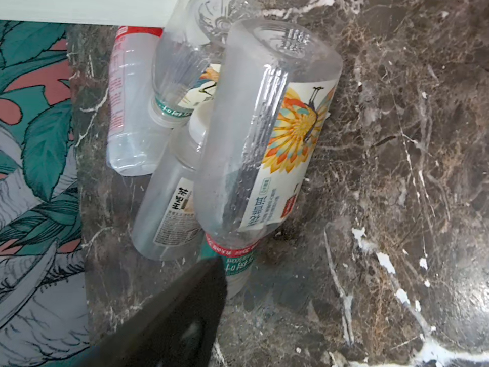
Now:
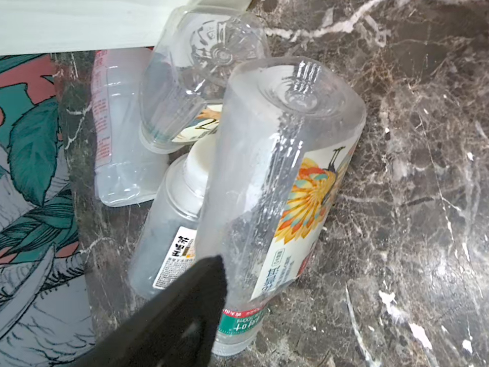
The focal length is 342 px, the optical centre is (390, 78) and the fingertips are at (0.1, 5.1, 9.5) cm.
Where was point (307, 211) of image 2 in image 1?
[290, 144]
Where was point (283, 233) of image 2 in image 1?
[269, 161]
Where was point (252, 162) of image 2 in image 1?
[244, 99]
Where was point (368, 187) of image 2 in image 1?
[344, 135]
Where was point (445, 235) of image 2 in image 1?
[405, 166]
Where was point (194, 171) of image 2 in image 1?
[195, 127]
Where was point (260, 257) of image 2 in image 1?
[249, 183]
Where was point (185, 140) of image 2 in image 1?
[189, 105]
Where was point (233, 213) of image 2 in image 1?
[226, 150]
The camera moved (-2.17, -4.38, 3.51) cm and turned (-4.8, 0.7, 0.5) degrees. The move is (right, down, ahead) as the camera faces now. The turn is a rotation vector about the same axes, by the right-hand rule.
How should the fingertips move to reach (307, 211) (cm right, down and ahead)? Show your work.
In image 1: (290, 144)
Lens distortion: small
With the camera's turn undone = (290, 144) rotated by (4.8, -0.7, -0.5) degrees = (287, 116)
Shift in y = 116 − 211 = -95 px
Pixels from centre = 116 − 78 = 38 px
Depth = (focal length × move down − pixels from centre × move ahead) / shift = (342 × (-4.38) − 38 × 3.51) / (-95) = (-1497.96 − 133.38) / (-95) = -1631.34 / (-95) = 17.2 cm
Right of the camera ≈ -4.2 cm
Down from the camera ≈ 6.2 cm
Offset = (right, down, depth) − fingertips = (-4.2, 6.2, 17.2) − (0.1, 5.1, 9.5) = (-4.3, 1.1, 7.7) cm
Would the fingertips close on that exact spot? no
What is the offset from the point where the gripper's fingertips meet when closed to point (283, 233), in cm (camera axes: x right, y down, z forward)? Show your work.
In image 1: (269, 161)
Lens distortion: small
With the camera's turn undone = (269, 161) rotated by (4.8, -0.7, -0.5) degrees = (267, 133)
Shift in y = 133 − 233 = -100 px
Pixels from centre = 133 − 78 = 55 px
Depth = (focal length × move down − pixels from centre × move ahead) / shift = (342 × (-4.38) − 55 × 3.51) / (-100) = (-1497.96 − 193.05) / (-100) = -1691.01 / (-100) = 16.9 cm
Right of the camera ≈ -5.3 cm
Down from the camera ≈ 7.2 cm
Offset = (right, down, depth) − fingertips = (-5.3, 7.2, 16.9) − (0.1, 5.1, 9.5) = (-5.4, 2.1, 7.4) cm
Would the fingertips close on that exact spot? no
